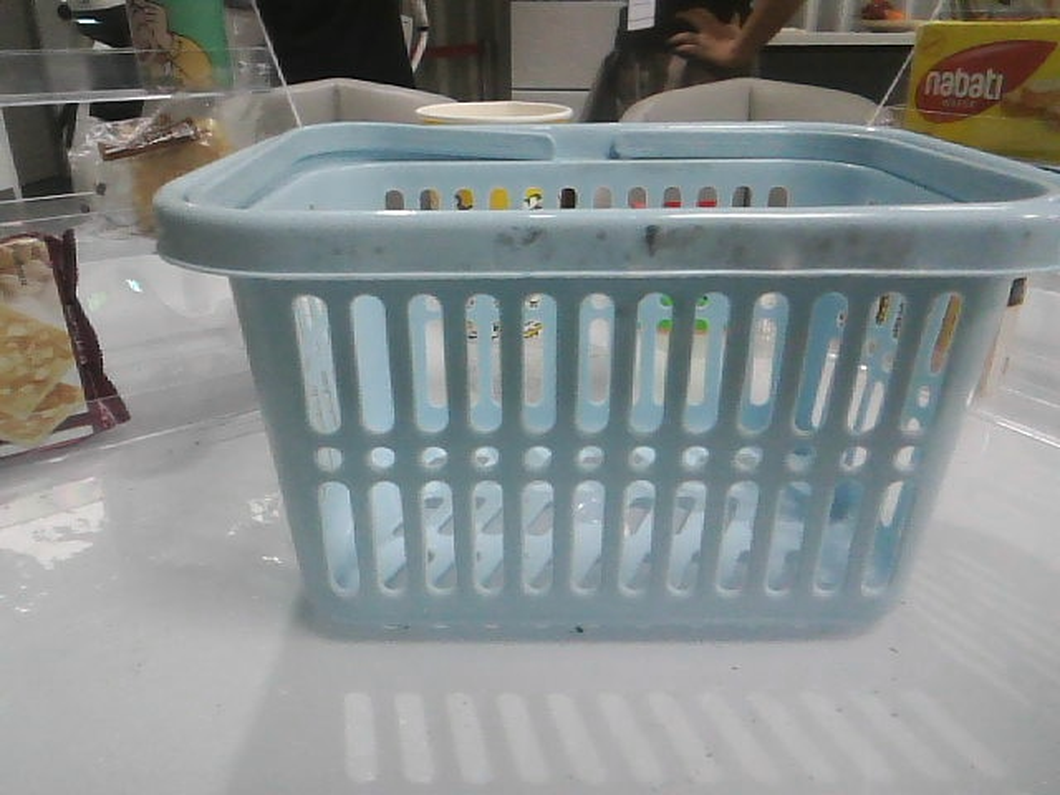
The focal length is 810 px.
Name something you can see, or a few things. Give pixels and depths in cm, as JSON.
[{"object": "yellow nabati wafer box", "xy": [994, 83], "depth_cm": 58.3}]
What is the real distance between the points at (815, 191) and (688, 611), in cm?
24.4
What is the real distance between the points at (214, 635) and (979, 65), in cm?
62.0
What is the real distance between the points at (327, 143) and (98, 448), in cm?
23.5
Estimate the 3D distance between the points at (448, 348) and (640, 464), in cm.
8.2
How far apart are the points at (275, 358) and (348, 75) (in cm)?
206.7
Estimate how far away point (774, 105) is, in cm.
114.0
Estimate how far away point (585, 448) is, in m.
0.29
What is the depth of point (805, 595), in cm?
32.5
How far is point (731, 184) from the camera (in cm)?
44.4
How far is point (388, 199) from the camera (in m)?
0.45
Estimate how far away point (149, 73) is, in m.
0.60
